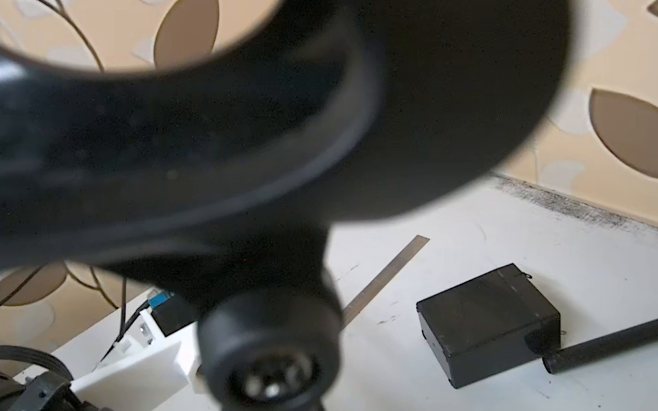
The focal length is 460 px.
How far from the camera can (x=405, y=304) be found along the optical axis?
516mm

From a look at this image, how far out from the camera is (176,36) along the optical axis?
2.104 ft

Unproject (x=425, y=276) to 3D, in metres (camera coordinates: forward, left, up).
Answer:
(0.544, -0.108, -0.078)

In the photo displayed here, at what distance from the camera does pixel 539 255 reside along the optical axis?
52.7 centimetres

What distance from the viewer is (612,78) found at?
0.508 metres

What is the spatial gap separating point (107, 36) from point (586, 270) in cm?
62.4

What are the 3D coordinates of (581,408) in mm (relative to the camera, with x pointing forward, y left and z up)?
(386, -197, -152)

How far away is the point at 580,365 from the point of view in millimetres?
412

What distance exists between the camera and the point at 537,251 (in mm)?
531

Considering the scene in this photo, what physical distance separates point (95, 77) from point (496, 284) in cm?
44.4

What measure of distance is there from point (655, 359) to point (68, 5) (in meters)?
0.709

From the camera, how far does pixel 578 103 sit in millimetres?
547

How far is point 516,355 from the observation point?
1.372 ft

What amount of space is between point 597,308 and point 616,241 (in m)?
0.092

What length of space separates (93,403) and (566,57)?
225mm

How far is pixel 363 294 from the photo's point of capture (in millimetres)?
545

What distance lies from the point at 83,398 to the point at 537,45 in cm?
22.3

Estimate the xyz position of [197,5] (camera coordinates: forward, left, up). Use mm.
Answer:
(646, 191, 266)
